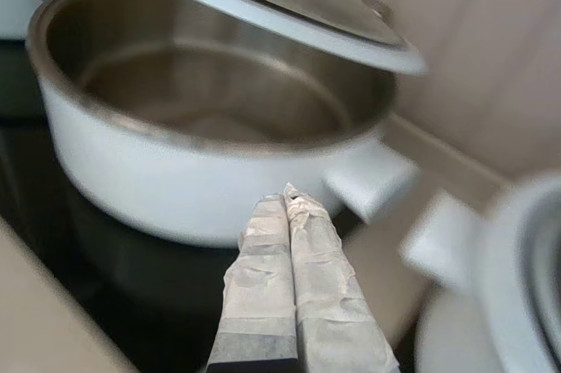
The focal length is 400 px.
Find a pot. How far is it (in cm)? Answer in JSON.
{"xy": [206, 112], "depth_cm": 44.1}
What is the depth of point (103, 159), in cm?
27.9
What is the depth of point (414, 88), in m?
0.48
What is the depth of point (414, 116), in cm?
49.2
